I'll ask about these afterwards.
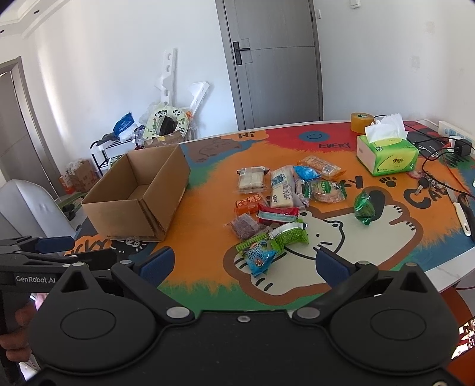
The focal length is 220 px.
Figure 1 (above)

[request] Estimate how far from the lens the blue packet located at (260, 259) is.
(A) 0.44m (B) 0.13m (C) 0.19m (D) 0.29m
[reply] (D) 0.29m
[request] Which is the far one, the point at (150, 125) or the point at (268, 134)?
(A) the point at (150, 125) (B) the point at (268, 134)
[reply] (A) the point at (150, 125)
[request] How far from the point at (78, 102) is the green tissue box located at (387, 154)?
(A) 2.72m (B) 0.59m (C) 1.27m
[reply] (A) 2.72m
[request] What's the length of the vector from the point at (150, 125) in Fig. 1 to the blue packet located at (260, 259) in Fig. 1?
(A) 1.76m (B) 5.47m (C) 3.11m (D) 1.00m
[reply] (A) 1.76m
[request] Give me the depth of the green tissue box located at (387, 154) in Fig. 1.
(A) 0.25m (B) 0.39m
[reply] (B) 0.39m
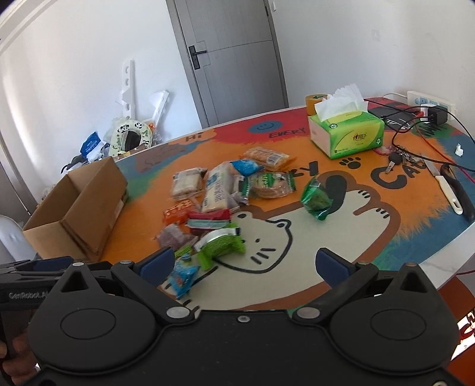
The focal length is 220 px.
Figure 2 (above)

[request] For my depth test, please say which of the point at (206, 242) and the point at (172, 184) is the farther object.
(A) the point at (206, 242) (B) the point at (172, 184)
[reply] (B) the point at (172, 184)
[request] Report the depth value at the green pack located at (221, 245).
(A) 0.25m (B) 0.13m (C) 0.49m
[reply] (A) 0.25m
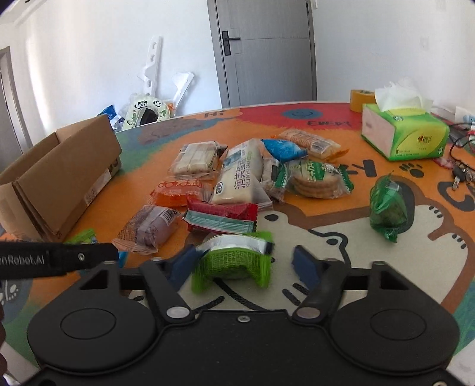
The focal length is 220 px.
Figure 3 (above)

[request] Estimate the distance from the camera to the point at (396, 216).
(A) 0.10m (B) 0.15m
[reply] (B) 0.15m
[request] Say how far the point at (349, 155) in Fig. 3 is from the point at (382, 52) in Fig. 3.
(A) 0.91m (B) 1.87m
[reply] (A) 0.91m
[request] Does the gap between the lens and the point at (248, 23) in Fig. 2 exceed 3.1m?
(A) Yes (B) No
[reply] (B) No
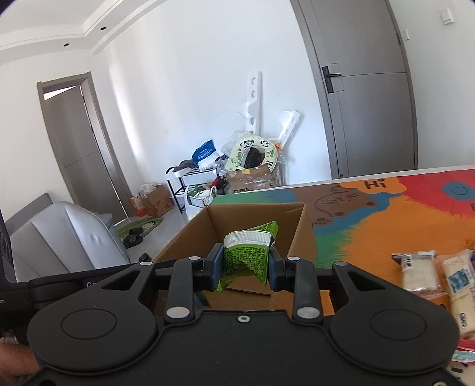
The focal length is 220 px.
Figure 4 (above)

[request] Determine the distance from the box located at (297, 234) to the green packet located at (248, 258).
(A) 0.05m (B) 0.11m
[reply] (B) 0.11m
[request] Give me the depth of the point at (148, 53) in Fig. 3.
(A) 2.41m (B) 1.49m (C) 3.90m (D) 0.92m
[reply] (B) 1.49m
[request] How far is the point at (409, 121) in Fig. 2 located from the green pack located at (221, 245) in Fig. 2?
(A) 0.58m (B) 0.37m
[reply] (A) 0.58m
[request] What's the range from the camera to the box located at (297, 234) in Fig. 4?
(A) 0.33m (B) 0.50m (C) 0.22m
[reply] (C) 0.22m
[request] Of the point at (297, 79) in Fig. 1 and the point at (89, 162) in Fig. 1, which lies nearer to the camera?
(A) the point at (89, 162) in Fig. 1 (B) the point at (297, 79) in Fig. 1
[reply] (B) the point at (297, 79) in Fig. 1
